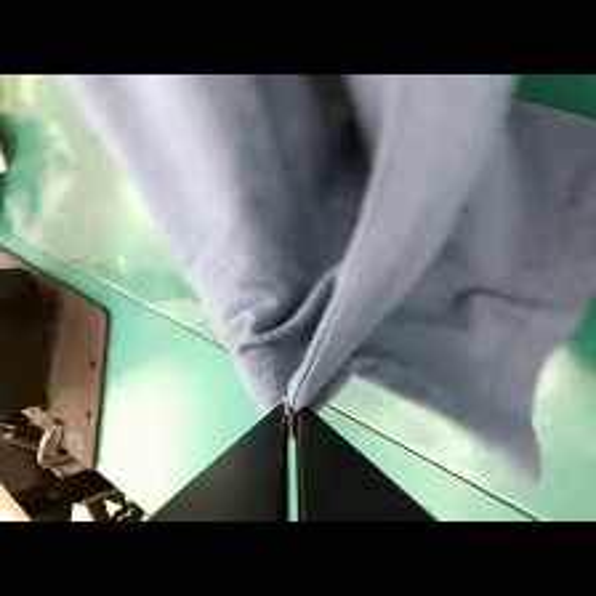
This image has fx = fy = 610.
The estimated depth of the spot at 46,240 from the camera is 58.6 cm.
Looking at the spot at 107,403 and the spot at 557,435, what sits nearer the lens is the spot at 557,435.
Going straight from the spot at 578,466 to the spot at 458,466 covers 6.1 cm.
